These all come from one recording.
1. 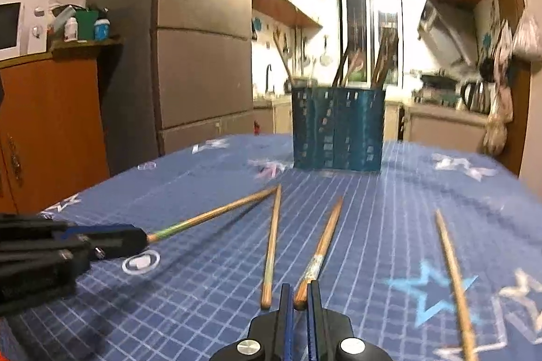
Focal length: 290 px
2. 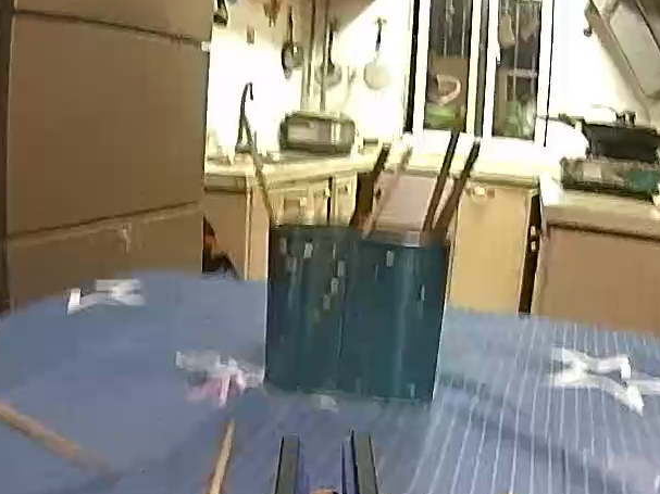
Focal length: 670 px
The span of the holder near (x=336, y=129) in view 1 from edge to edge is 0.142 metres.
